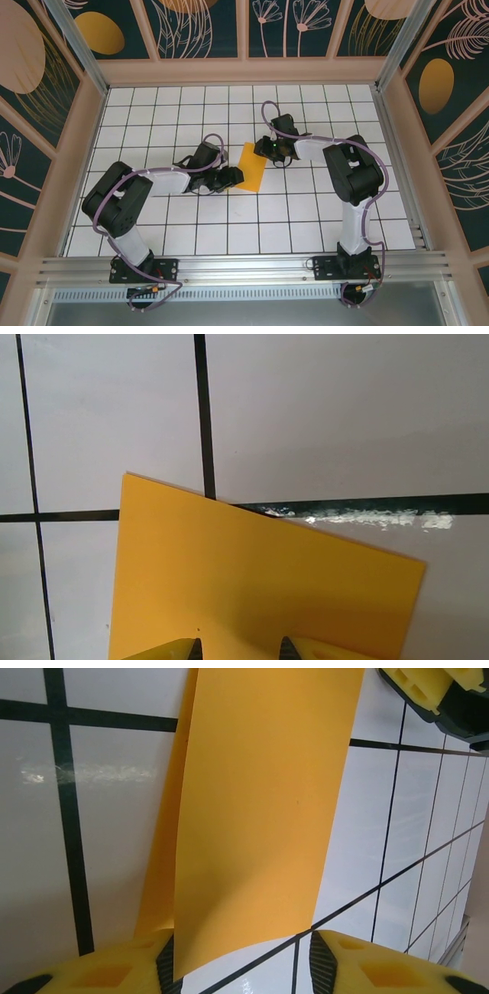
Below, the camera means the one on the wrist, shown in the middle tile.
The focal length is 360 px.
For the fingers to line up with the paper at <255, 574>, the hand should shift 0.3 centimetres to the right.
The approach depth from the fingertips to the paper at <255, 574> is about 1.2 centimetres.
